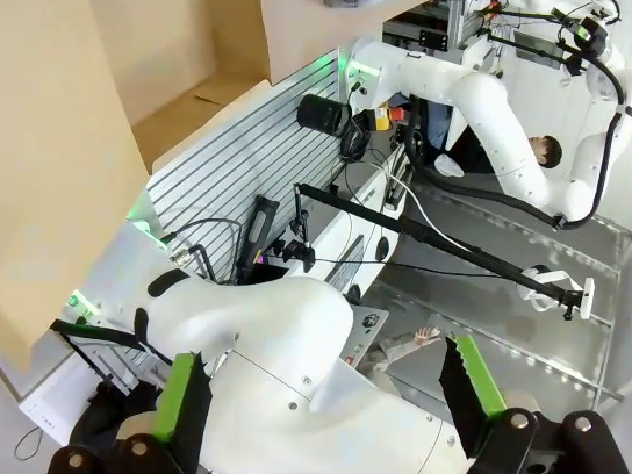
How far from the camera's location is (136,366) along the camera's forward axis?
766mm

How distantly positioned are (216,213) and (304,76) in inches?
14.11

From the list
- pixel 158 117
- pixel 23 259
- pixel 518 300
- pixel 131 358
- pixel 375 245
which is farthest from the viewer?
pixel 518 300

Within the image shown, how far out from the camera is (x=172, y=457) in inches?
3.68

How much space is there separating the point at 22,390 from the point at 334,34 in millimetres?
1098

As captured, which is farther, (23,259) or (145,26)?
(145,26)

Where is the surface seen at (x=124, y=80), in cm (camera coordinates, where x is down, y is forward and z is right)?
(-15.7, 37.1, -18.9)

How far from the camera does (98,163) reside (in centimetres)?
27.7

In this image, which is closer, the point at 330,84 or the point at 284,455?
the point at 284,455

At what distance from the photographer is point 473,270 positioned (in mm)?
3196

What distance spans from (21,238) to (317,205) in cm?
90.6

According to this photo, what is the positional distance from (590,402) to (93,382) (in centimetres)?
297.1

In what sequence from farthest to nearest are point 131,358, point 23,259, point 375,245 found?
point 375,245 > point 131,358 > point 23,259

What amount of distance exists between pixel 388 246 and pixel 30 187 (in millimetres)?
1457

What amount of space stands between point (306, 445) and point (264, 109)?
636mm

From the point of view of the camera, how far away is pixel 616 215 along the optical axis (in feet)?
10.281

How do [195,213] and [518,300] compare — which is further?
[518,300]

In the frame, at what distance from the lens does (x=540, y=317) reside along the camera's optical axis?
2.853m

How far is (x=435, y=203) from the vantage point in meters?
3.684

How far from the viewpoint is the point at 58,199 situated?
246 mm

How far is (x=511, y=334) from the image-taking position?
278.2 cm

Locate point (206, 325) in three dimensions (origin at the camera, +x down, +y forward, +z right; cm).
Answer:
(10.0, 45.9, -12.4)

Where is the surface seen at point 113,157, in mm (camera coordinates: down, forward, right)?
(-62, 292, -153)
